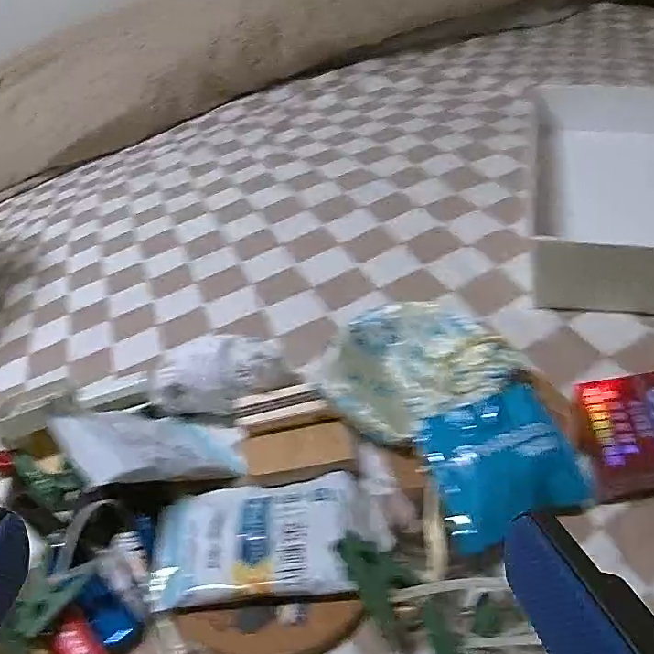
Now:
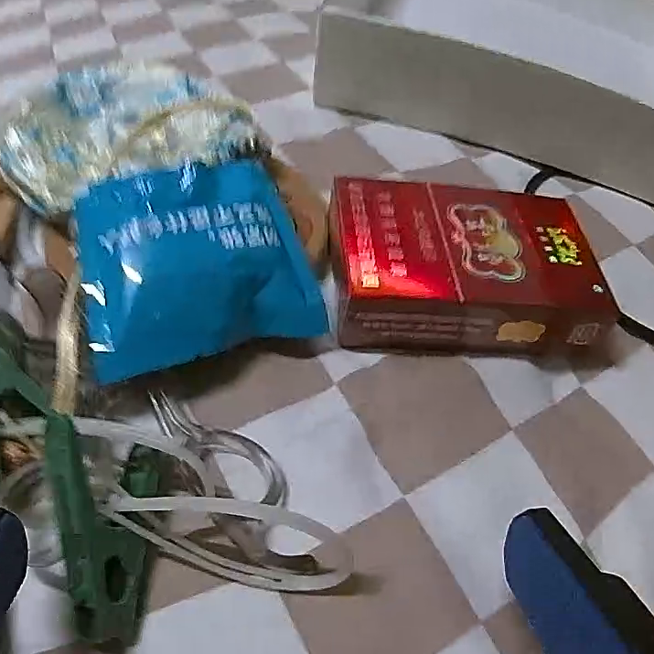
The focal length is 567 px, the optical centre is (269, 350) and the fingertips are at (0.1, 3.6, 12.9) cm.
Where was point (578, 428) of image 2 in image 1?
out of view
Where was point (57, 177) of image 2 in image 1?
[392, 414]
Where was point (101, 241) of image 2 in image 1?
[448, 462]
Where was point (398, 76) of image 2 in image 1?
[597, 279]
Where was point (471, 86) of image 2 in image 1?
[650, 276]
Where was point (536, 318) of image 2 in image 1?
out of view
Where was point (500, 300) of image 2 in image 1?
out of view
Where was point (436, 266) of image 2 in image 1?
[650, 440]
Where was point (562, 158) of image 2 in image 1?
out of view
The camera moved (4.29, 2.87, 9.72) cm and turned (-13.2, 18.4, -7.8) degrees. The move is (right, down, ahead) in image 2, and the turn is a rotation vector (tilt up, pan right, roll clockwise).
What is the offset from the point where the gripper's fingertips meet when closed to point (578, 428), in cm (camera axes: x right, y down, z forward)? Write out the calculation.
Match in image 1: out of view, so can't triangulate
Estimated depth ≈ 15.4 cm
Right of the camera ≈ 9.5 cm
Down from the camera ≈ 2.4 cm
From the fingertips = (right, down, depth) - fingertips = (9.5, 2.4, 15.4) - (0.1, 3.6, 12.9) = (9.4, -1.2, 2.5) cm
Between the fingers? no
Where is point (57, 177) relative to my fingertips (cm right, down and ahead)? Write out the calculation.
Match in image 1: (392, 414)
Lens distortion: too large to triangulate
Estimated depth ≈ 18.5 cm
Right of the camera ≈ -7.6 cm
Down from the camera ≈ -6.2 cm
From the fingertips = (right, down, depth) - fingertips = (-7.6, -6.2, 18.5) - (0.1, 3.6, 12.9) = (-7.7, -9.8, 5.6) cm
Between the fingers? no
